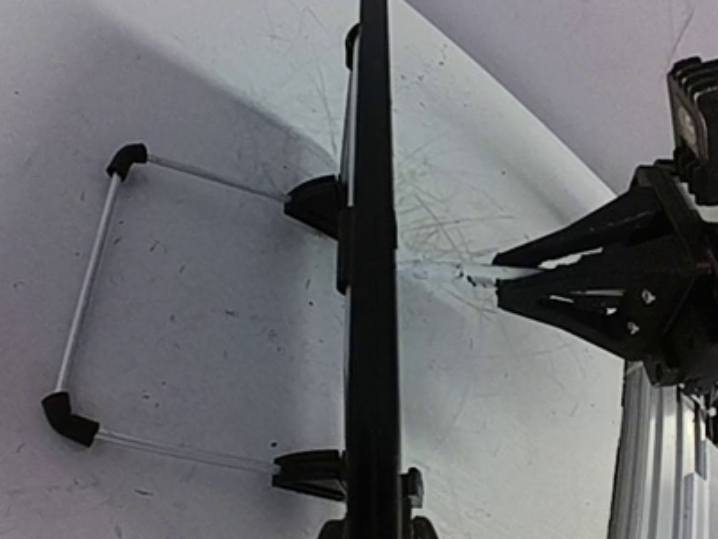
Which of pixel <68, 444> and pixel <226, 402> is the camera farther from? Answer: Pixel <226, 402>.
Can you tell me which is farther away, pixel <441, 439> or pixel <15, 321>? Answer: Pixel <441, 439>.
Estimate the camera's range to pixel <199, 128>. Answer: 35.4 centimetres.
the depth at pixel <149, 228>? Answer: 29.7 centimetres.
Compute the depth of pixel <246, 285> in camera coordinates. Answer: 31.2 centimetres.
